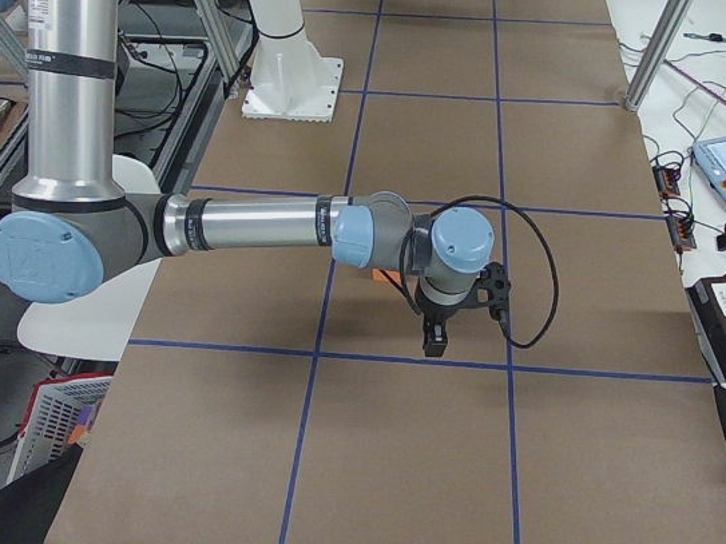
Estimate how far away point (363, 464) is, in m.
0.903
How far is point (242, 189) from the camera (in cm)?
126.6
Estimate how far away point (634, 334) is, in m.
1.046
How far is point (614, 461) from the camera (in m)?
0.908
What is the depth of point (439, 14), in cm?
171.4
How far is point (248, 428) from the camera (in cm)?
93.7
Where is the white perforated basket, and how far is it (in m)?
(56, 404), 1.642 m
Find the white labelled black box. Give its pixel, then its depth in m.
(713, 302), 1.132 m
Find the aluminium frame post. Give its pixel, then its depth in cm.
(685, 7), 114.6 cm
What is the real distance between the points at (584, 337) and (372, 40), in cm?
113.2
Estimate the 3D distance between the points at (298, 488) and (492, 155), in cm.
89.9
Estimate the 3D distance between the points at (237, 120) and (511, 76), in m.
0.827
